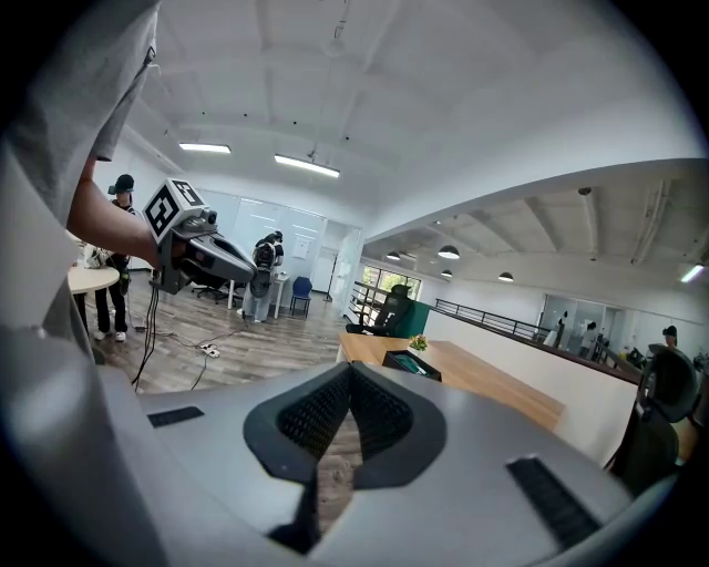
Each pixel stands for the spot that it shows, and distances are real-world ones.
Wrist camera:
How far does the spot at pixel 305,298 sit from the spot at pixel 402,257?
Roughly 4.51 metres.

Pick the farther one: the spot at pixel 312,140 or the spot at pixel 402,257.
The spot at pixel 402,257.

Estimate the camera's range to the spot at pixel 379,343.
Roughly 0.98 metres.

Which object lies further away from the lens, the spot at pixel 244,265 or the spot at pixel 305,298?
The spot at pixel 305,298.

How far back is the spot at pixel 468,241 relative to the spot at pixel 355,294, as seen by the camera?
Roughly 0.86 metres.

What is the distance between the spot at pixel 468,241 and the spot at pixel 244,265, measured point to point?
Roughly 7.02 metres.

